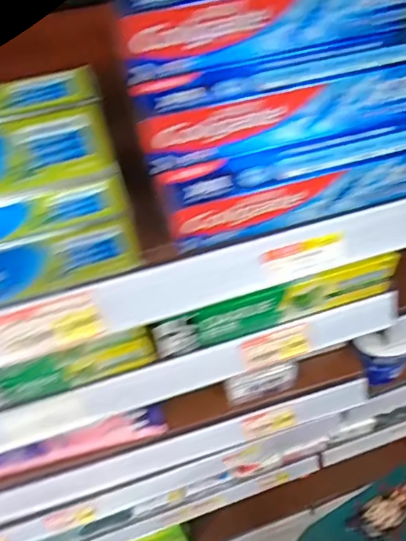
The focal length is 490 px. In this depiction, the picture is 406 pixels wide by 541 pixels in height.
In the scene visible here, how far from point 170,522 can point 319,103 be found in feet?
3.22

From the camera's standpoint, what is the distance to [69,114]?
0.29 metres

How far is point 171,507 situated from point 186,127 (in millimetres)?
872

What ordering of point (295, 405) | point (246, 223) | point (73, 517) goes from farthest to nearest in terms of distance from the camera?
1. point (73, 517)
2. point (295, 405)
3. point (246, 223)

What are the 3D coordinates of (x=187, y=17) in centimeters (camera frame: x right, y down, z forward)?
(-0.9, -15.4, 29.7)

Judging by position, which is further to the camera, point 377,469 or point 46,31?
point 377,469

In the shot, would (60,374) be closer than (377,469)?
Yes

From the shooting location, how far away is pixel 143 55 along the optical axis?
309mm

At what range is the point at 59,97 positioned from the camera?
0.29 meters

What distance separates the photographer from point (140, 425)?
0.60m

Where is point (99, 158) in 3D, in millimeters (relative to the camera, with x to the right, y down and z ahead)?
(-65, -71, 313)

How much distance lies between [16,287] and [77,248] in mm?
51

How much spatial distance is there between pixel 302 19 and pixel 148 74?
4.31 inches

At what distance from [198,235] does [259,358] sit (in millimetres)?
201

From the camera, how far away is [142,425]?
1.979ft

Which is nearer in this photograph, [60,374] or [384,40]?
[384,40]

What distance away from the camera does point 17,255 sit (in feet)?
1.02

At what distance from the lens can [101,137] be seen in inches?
12.08

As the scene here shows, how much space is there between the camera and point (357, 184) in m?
0.35

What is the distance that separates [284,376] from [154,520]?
619 millimetres

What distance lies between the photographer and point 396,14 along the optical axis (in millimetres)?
328

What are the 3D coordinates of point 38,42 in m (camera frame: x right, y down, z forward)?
(-0.155, -0.216, 0.469)

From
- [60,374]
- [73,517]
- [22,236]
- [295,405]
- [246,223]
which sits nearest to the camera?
[22,236]
